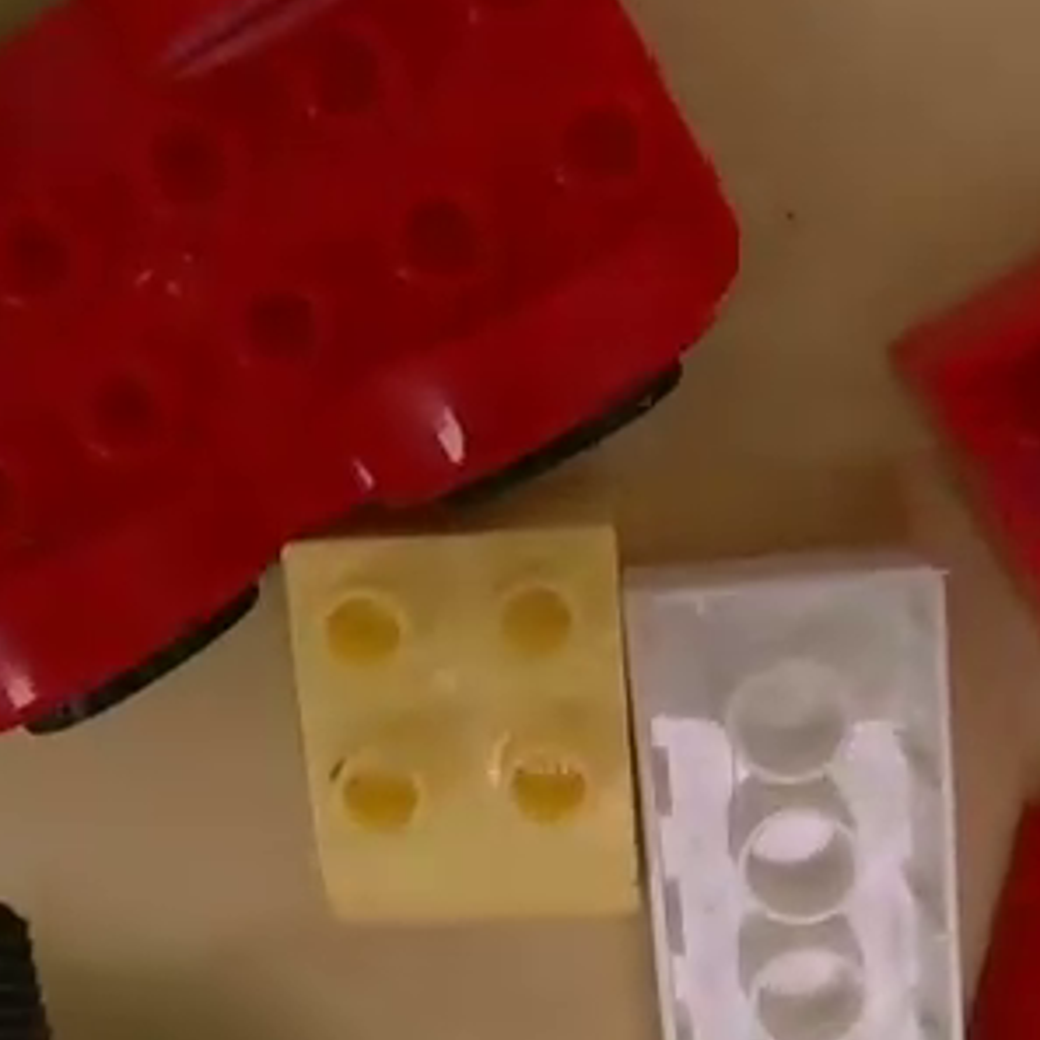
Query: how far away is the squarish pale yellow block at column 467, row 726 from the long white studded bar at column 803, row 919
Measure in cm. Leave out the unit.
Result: 4.1
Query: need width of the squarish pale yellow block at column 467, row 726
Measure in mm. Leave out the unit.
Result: 32
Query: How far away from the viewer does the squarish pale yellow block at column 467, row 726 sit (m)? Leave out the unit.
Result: 0.133
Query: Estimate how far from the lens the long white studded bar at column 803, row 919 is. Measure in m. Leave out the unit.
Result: 0.141
